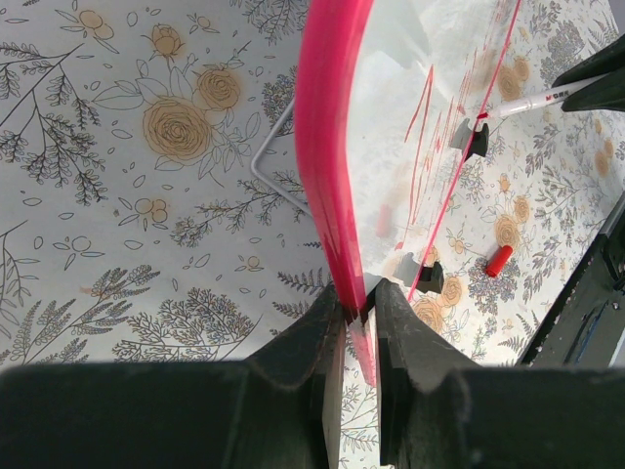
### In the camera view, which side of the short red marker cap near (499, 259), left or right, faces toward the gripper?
Left.

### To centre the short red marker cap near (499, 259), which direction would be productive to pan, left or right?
Right.

